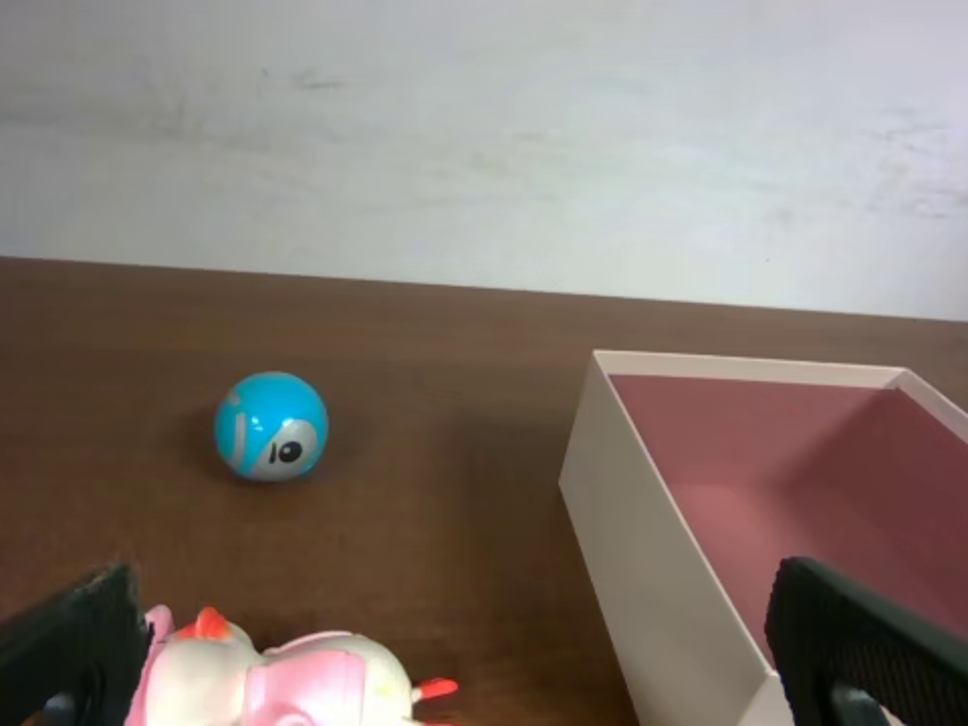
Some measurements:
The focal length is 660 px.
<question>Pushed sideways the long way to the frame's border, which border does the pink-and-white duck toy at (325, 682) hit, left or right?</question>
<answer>right</answer>
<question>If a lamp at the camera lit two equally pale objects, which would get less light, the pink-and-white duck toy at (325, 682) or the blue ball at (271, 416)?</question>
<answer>the blue ball</answer>
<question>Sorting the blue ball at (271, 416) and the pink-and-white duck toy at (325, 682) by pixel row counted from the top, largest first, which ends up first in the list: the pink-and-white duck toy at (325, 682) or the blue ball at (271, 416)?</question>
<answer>the pink-and-white duck toy</answer>
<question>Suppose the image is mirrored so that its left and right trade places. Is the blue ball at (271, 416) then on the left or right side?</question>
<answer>right</answer>
